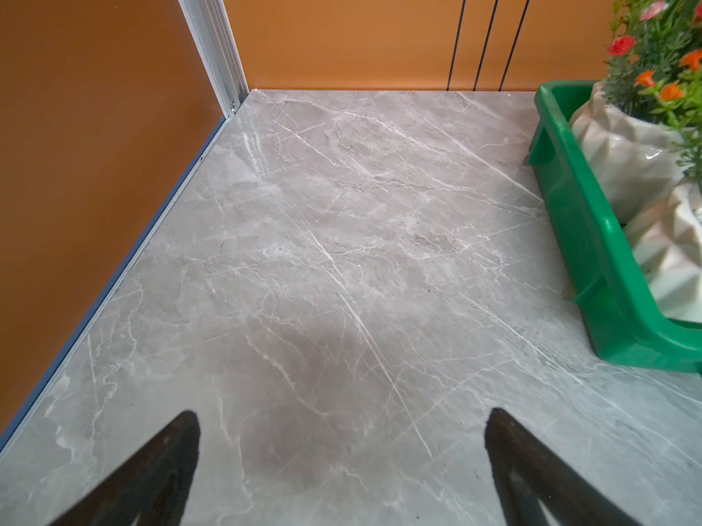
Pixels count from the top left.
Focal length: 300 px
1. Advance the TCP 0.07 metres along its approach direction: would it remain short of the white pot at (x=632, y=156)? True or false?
True
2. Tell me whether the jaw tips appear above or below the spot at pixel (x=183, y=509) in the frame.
Above
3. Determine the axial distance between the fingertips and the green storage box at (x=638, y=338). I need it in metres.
0.055
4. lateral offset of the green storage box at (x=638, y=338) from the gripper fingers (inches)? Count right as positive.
5.9
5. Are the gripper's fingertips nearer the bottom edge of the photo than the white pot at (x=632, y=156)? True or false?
True
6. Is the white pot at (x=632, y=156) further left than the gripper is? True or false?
False
